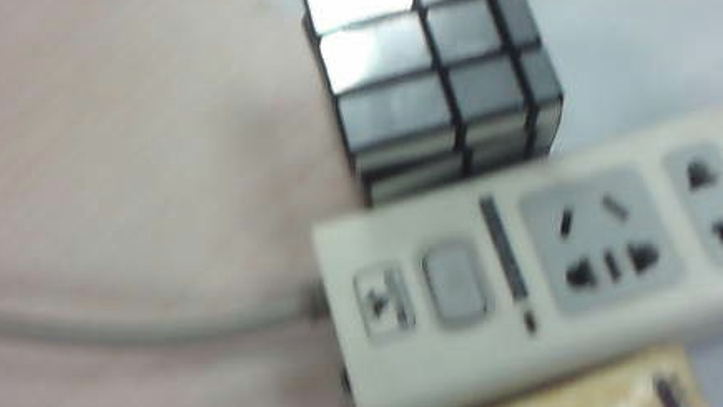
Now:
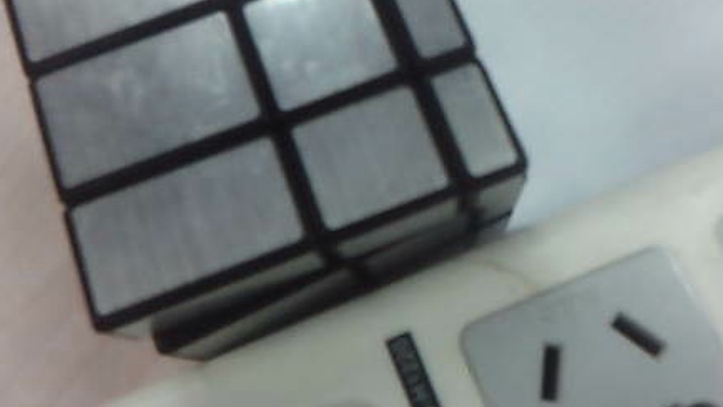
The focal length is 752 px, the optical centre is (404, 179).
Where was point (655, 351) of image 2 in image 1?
[623, 215]
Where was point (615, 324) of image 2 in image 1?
[603, 201]
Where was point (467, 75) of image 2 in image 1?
[537, 55]
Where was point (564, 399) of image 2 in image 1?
[572, 235]
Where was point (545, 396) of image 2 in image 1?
[562, 233]
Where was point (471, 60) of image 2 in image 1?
[539, 45]
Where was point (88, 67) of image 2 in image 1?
[346, 35]
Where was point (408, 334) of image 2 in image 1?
[491, 198]
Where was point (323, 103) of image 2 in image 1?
[463, 62]
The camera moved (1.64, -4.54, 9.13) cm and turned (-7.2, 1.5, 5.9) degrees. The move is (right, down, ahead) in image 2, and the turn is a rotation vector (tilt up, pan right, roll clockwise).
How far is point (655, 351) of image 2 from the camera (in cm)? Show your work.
In image 1: (623, 215)
Lens distortion: small
Corrected for the turn = (623, 215) rotated by (7.2, -1.5, -5.9) degrees = (600, 99)
Disparity in y = 99 - 351 = -252 px
Pixels from centre = 99 - 179 = -80 px
Depth = (focal length * move down - pixels from centre * move ahead) / disparity = (752 * (-4.54) - (-80) * 9.13) / (-252) = (-3414.08 - (-730.4)) / (-252) = -2683.68 / (-252) = 10.6 cm
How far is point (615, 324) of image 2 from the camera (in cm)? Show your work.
In image 1: (603, 201)
Lens distortion: small
Corrected for the turn = (603, 201) rotated by (7.2, -1.5, -5.9) degrees = (580, 87)
Disparity in y = 87 - 324 = -237 px
Pixels from centre = 87 - 179 = -92 px
Depth = (focal length * move down - pixels from centre * move ahead) / disparity = (752 * (-4.54) - (-92) * 9.13) / (-237) = (-3414.08 - (-839.96)) / (-237) = -2574.12 / (-237) = 10.9 cm
